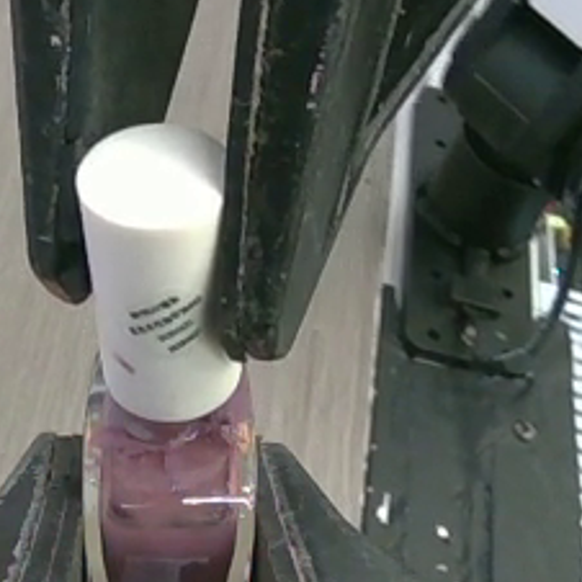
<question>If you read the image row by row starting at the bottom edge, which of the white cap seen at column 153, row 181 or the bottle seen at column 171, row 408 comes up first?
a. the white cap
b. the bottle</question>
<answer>b</answer>
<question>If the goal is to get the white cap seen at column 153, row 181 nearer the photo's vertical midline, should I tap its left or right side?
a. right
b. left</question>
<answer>b</answer>
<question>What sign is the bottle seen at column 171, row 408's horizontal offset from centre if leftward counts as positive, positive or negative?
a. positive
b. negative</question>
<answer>a</answer>
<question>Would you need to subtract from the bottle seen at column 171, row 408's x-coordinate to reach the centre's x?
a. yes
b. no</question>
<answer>b</answer>
